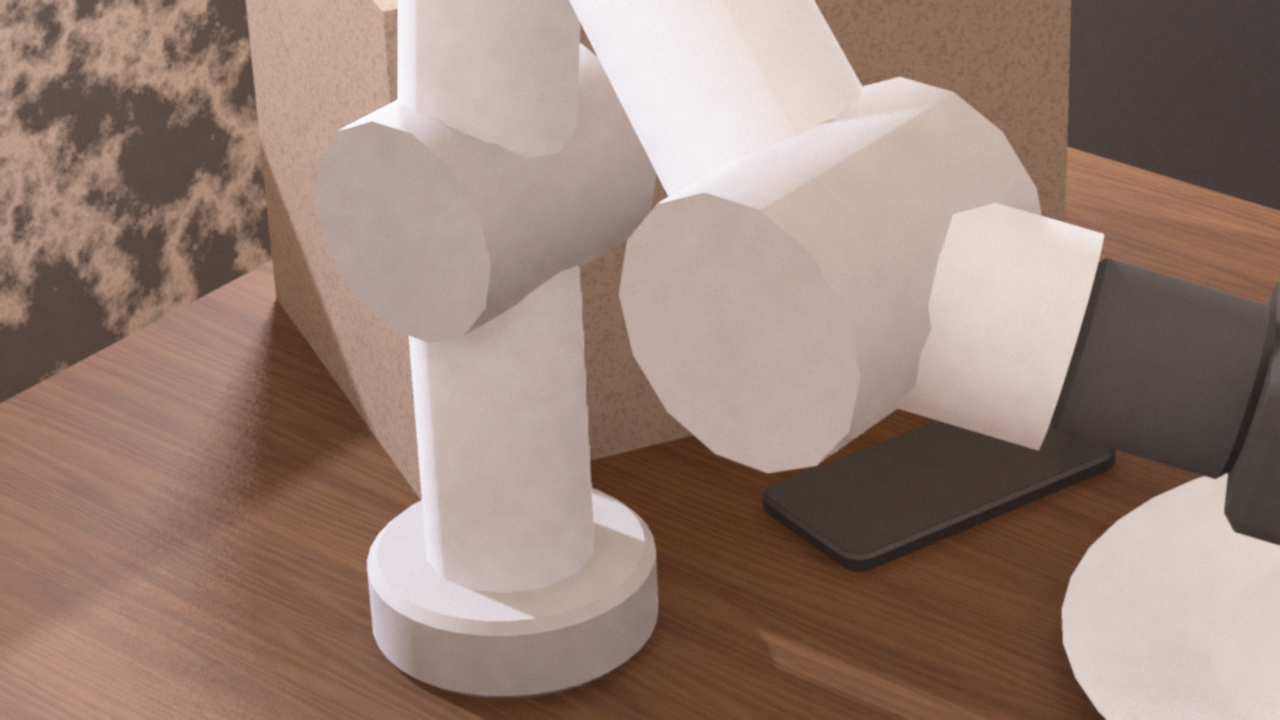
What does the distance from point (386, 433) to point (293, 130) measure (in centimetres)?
14.1

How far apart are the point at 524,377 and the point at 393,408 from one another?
0.190 metres

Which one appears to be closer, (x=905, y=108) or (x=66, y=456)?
(x=905, y=108)

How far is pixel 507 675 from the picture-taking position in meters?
1.287

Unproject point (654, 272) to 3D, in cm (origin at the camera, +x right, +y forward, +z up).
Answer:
(0.4, 96.8, 2.5)

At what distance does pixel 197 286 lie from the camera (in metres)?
1.821

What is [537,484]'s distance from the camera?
1.277 meters

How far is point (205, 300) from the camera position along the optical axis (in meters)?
1.586

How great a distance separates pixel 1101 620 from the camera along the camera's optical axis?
1304 millimetres

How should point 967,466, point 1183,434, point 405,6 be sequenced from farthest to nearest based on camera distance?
point 967,466, point 405,6, point 1183,434

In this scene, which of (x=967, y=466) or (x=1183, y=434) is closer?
(x=1183, y=434)

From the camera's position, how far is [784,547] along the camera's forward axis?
4.535 feet

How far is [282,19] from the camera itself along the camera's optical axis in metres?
1.461

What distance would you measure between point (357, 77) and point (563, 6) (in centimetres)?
20.2

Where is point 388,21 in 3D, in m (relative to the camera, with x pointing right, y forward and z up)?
(-0.096, 1.319, 0.130)

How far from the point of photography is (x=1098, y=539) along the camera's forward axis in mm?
1350

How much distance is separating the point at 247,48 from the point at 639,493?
0.479 meters
